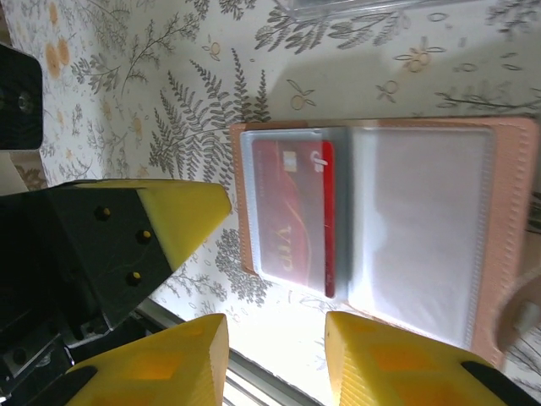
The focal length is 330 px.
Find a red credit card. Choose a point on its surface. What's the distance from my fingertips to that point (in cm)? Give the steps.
Where the fingertips would meet: at (277, 328), depth ≈ 9.3 cm
Red credit card: at (293, 171), depth ≈ 17.7 cm
Ahead = object depth − fingertip depth = 17.7 − 9.3 = 8.4 cm
Right of the fingertips ≈ 1.0 cm
Down from the fingertips ≈ -5.2 cm
Distance = √(ahead² + right² + down²) = √(8.4² + 1.0² + (-5.2)²) = 9.9 cm
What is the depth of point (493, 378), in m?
0.057
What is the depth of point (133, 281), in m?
0.132
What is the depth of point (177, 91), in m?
0.249
